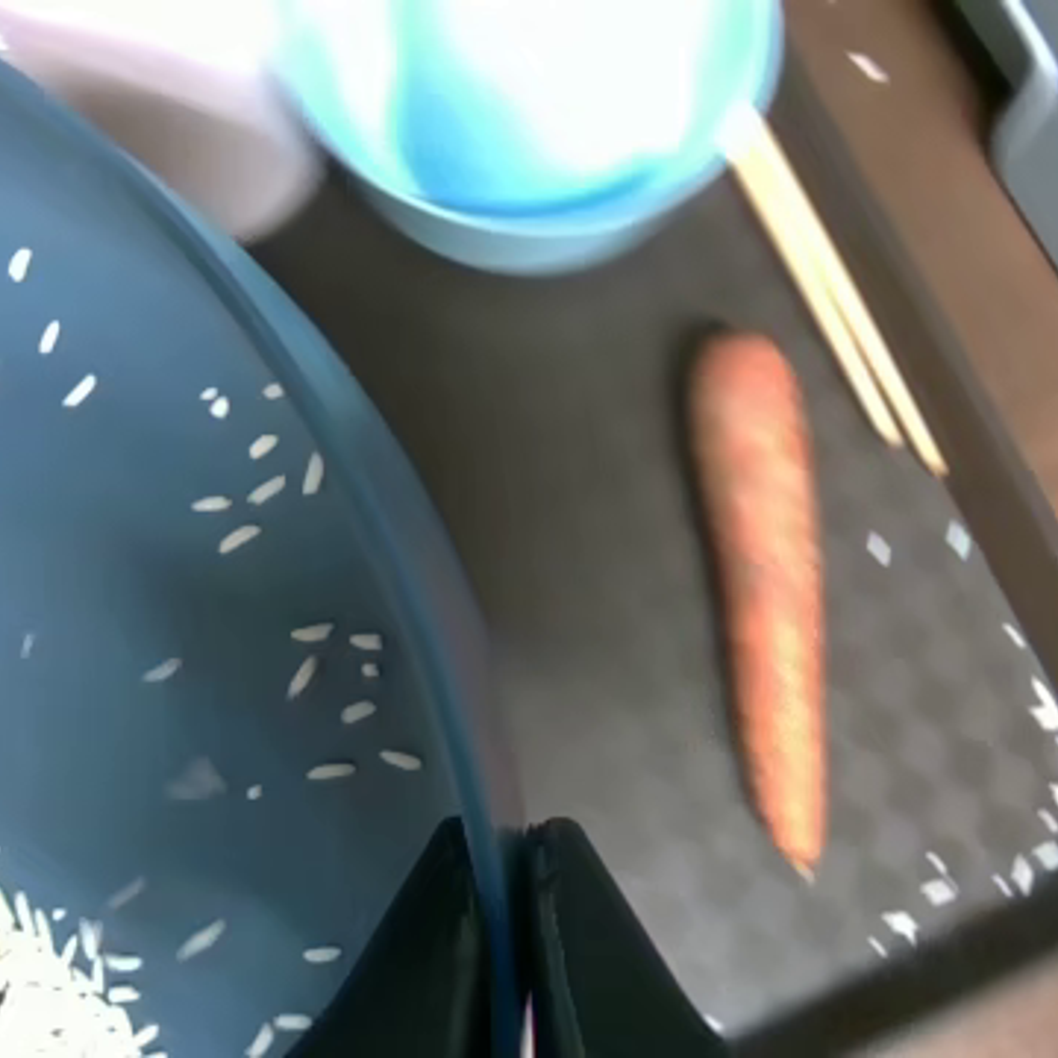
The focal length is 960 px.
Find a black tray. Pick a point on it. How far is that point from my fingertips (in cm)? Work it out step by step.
Where the fingertips would meet: pixel (488, 869), depth ≈ 9.5 cm
Black tray: pixel (521, 368), depth ≈ 25.9 cm
Ahead = object depth − fingertip depth = 25.9 − 9.5 = 16.4 cm
Right of the fingertips ≈ 0.7 cm
Down from the fingertips ≈ -7.8 cm
Distance = √(ahead² + right² + down²) = √(16.4² + 0.7² + (-7.8)²) = 18.2 cm
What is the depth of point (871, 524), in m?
0.254
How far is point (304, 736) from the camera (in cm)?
12.3
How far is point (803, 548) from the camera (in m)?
0.231
